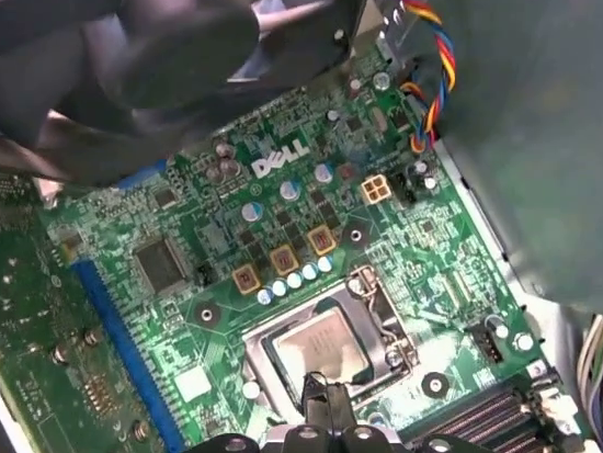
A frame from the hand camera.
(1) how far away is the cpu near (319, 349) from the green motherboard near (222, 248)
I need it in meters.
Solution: The distance is about 0.06 meters.
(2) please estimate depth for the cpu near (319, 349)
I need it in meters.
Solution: Looks like 0.19 meters.
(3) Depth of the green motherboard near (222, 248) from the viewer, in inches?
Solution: Its depth is about 8 inches.
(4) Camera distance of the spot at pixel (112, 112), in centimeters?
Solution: Looks like 12 centimeters.
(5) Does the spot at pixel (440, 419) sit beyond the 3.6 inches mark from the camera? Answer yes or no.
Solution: Yes
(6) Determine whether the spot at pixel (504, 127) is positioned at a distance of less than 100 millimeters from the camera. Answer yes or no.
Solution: No
